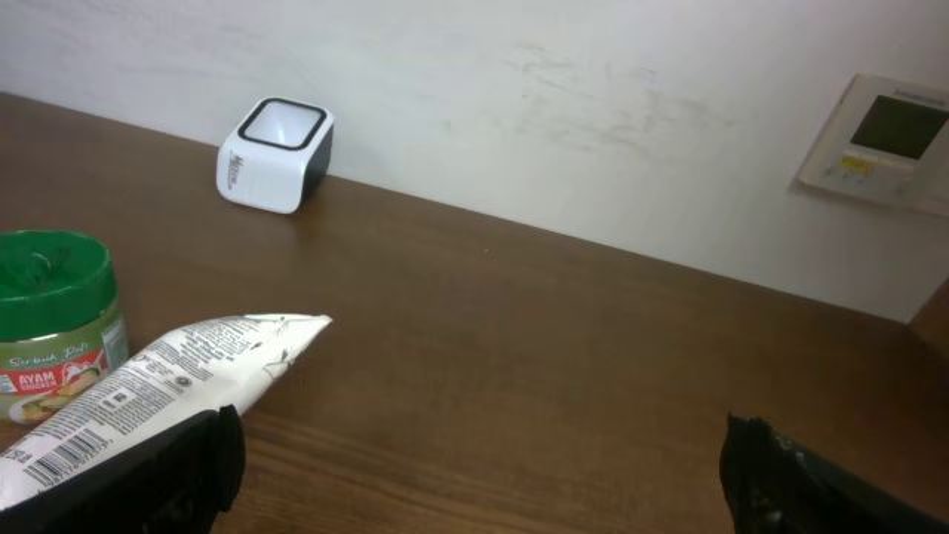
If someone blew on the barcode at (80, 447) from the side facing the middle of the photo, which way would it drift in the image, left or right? left
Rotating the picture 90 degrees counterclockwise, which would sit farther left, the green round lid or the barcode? the green round lid
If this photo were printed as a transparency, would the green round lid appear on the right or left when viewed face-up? left
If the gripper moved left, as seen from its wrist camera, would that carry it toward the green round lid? yes
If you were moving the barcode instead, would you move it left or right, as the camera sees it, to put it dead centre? right
